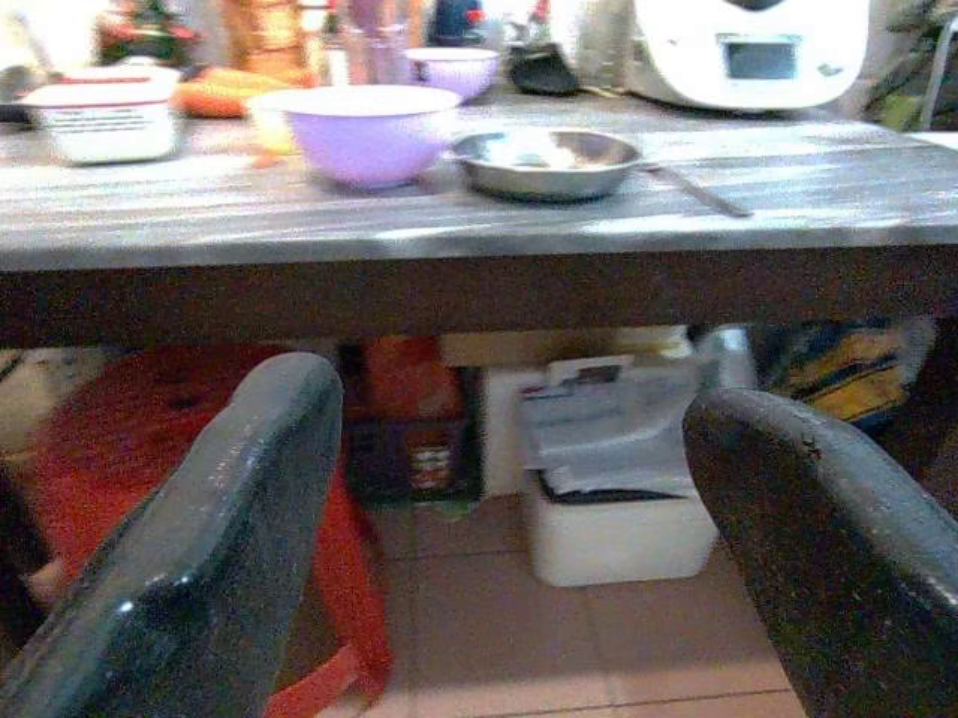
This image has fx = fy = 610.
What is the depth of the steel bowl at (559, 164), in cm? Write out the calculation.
Actual size ≈ 13.0 cm
Opposite edges: (458, 161), (631, 167)
Size in pixels = √((631 − 458)² + (167 − 161)²) = 173 px
Distance = focal length × actual size ÷ size in pixels = 610 × 13.0 ÷ 173 = 45.8 cm
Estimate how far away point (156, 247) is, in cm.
39.3
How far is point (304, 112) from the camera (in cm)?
43.4
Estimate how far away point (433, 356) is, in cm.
104.2
